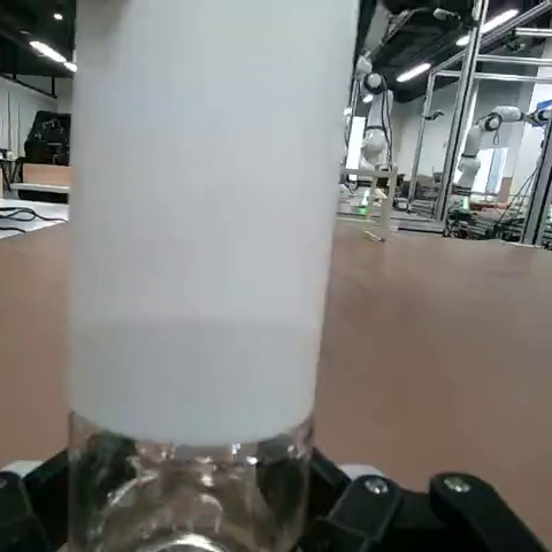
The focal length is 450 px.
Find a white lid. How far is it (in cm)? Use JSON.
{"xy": [206, 207], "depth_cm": 7.7}
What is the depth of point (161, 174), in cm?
7.7
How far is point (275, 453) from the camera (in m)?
0.10
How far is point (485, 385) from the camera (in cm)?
30.6
